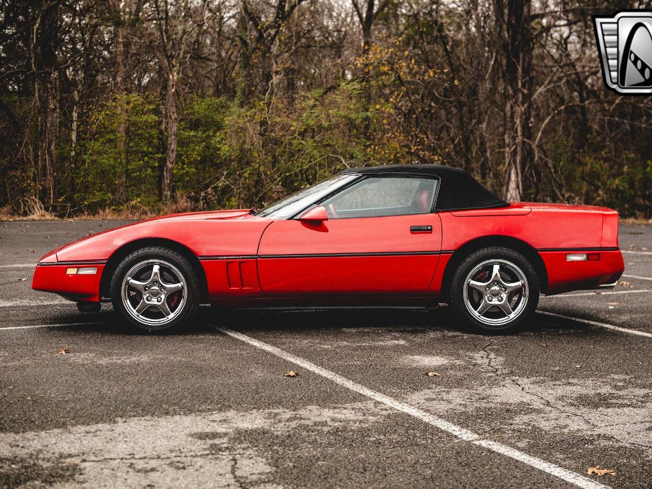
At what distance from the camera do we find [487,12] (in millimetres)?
22512

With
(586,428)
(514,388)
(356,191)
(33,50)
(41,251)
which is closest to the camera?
(586,428)

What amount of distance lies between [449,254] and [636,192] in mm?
17442

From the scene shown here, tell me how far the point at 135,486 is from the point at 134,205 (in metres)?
18.2

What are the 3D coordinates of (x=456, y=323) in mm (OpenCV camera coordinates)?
(1197, 723, 7206)

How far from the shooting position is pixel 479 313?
670 cm

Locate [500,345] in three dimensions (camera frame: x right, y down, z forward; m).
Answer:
(1.40, 0.81, 6.28)

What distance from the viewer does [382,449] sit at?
384 centimetres

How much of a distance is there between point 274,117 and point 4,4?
7.82m

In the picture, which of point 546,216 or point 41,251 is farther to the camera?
point 41,251

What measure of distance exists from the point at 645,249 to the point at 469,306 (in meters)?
8.75

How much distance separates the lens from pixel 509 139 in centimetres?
2088

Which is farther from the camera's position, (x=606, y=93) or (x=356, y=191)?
(x=606, y=93)

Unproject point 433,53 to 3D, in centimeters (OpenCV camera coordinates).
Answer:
(337, -598, 2447)

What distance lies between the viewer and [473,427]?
419 cm

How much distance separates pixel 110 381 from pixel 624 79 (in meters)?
19.6

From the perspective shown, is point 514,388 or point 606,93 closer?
point 514,388

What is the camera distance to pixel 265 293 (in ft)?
21.3

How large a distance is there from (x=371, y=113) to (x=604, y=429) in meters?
16.9

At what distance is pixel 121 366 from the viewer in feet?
17.7

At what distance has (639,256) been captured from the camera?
1302 centimetres

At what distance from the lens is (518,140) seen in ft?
68.1

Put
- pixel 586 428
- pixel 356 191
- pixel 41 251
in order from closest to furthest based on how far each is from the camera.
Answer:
pixel 586 428 < pixel 356 191 < pixel 41 251
